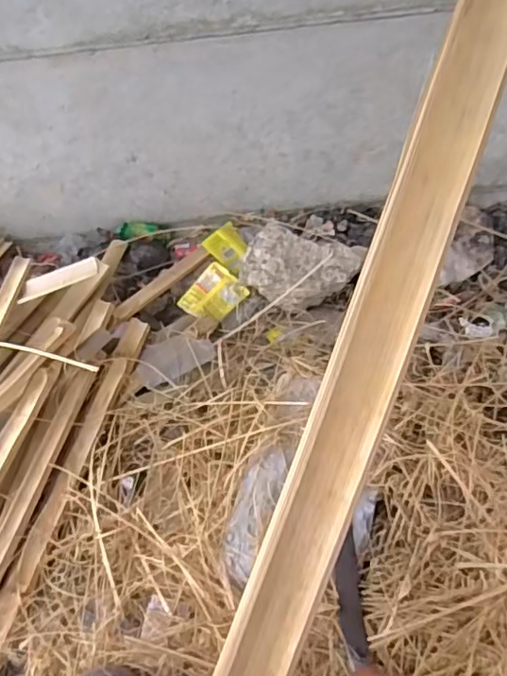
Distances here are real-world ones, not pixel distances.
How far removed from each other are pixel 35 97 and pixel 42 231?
0.930ft

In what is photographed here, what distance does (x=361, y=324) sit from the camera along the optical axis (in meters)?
0.274

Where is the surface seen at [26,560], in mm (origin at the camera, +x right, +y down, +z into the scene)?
(-334, 328, 837)

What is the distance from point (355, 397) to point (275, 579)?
9.1 cm

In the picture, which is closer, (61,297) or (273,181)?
(61,297)

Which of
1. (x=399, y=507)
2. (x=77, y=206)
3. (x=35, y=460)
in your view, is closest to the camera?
(x=399, y=507)

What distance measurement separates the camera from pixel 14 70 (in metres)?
0.993

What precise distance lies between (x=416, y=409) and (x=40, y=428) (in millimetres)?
596

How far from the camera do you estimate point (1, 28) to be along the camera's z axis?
36.91 inches

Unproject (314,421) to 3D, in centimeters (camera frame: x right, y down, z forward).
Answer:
(2.8, 3.8, 26.8)

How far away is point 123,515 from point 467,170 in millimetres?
744

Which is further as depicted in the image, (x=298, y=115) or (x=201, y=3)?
(x=298, y=115)

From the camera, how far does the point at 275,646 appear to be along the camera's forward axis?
0.267 meters

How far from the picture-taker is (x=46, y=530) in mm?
864

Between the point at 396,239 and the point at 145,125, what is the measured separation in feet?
3.052

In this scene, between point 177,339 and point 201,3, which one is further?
point 177,339

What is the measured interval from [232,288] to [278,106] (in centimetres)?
35.2

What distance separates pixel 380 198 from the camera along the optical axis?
1.260 meters

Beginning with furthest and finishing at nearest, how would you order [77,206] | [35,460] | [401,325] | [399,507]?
[77,206] → [35,460] → [399,507] → [401,325]

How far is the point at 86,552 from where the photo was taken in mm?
851

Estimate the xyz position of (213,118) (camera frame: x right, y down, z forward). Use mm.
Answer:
(-76, -409, 1098)

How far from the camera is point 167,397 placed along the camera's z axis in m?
1.006

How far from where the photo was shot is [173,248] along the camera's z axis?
50.07 inches
